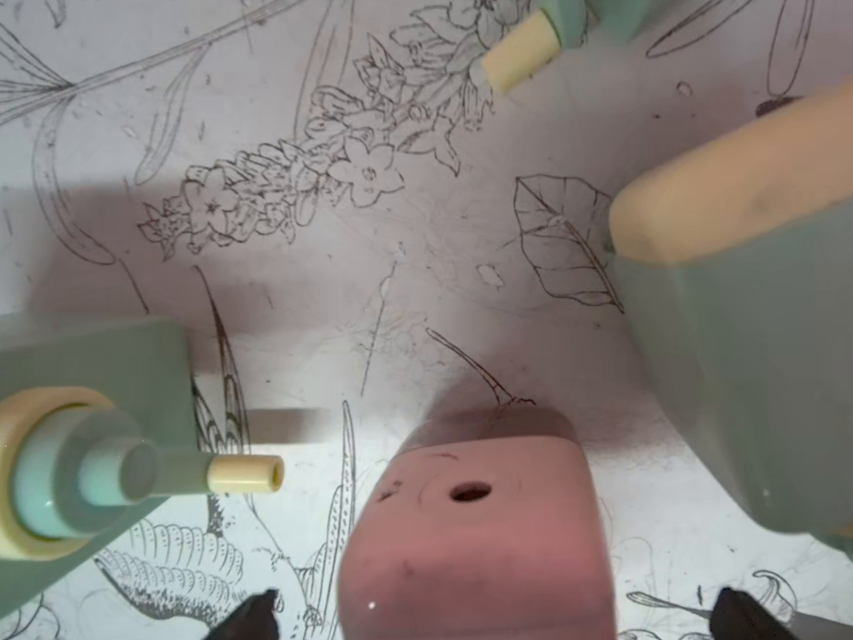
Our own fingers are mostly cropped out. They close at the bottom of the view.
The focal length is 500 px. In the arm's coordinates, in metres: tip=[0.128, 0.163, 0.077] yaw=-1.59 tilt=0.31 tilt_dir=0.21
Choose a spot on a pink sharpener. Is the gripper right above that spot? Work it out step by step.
Pink sharpener: at (474, 573)
Where the gripper would land: (498, 626)
Error right in the image ≈ -0.004 m
Error up in the image ≈ 0.012 m
Image right, in the arm's axes = (cos(yaw), sin(yaw)) = (cos(-1.59), sin(-1.59)) = (-0.019, -1.000)
Image up, in the arm's axes = (-sin(yaw), cos(yaw)) = (1.000, -0.019)
Move = error right × image right + error up × image up = -0.004 × (-0.019, -1.000) + 0.012 × (1.000, -0.019) = (0.012, 0.004) m
New position = tip + move = (0.128, 0.163) + (0.012, 0.004) = (0.140, 0.167) m
Length of the move = √(0.012² + 0.004²) = 0.013 m
Lined up (within 0.02 m)? 0.013 < 0.02, so yes
